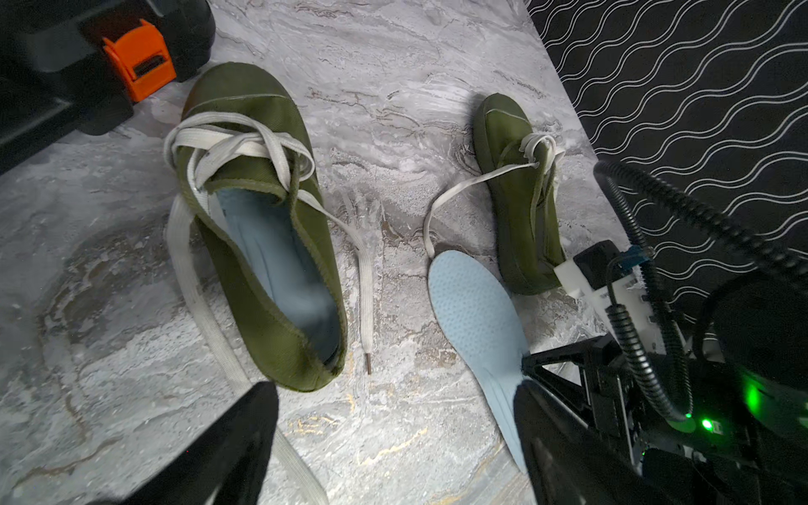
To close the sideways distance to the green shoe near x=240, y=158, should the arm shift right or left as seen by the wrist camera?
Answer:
left
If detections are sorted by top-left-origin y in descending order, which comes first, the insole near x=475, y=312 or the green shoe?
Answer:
the insole
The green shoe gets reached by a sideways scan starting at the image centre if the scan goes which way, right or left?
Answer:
left
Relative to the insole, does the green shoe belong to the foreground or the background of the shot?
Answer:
the foreground
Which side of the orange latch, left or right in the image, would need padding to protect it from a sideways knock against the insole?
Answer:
right
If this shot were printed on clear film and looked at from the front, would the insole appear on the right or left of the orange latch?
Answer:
right
